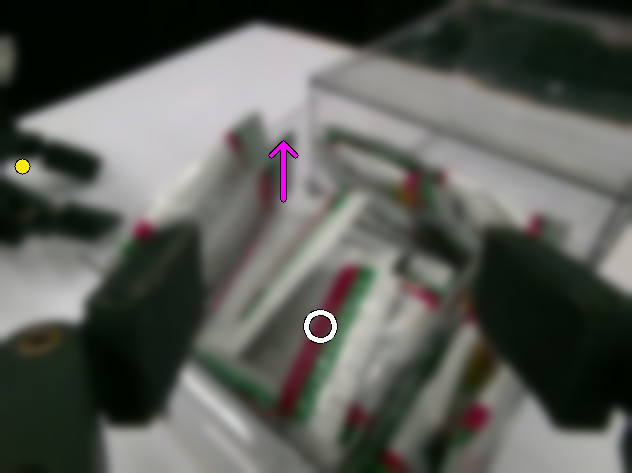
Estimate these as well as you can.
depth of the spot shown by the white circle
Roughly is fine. approximately 6 inches
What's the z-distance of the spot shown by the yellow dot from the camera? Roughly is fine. approximately 14 inches
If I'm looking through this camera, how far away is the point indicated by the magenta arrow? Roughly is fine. approximately 7 inches
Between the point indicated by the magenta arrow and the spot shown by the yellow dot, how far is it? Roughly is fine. approximately 12 inches
